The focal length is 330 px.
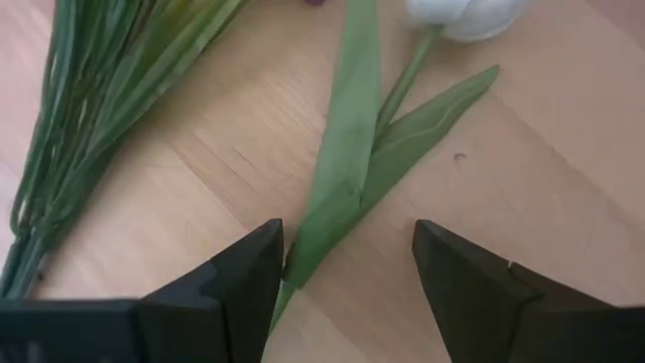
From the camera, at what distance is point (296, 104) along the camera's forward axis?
11.2cm

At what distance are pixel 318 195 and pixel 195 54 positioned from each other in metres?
0.057

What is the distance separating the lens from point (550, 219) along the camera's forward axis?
0.104 meters

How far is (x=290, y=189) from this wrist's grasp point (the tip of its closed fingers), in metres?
0.026

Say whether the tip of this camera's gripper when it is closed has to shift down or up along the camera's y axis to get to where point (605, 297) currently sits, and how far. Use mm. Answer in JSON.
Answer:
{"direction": "down", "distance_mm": 18}

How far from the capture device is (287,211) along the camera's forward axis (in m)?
0.109

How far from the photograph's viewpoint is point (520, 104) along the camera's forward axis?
0.352 feet

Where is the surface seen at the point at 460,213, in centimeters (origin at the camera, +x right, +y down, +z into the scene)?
(4.5, 1.1, 10.6)

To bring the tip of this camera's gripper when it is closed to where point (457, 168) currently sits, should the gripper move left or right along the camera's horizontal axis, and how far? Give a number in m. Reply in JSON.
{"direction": "right", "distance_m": 0.034}

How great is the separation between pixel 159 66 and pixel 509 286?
0.107 metres

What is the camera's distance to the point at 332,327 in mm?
106

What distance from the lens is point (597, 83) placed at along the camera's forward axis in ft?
0.349

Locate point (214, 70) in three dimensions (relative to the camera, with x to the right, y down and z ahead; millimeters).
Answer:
(-38, -39, 115)

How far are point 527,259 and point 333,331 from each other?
6.6 centimetres

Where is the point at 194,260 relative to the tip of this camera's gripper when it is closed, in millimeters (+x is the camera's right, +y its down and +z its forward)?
(-54, 9, 1)

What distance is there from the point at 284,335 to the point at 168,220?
0.180 ft

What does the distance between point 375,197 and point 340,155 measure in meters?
0.018

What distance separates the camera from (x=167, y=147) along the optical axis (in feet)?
0.374

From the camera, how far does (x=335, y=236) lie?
98 millimetres

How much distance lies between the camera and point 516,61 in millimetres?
109

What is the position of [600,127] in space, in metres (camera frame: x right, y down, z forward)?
(0.090, -0.017, 0.105)

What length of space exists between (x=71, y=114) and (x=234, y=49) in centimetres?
5.6
